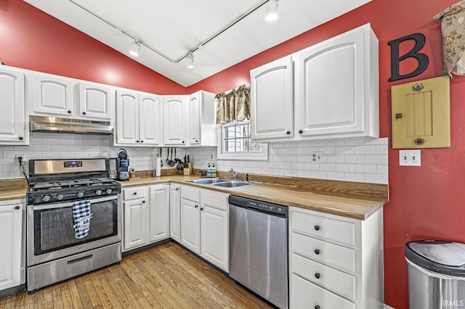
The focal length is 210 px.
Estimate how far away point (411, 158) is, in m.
1.658
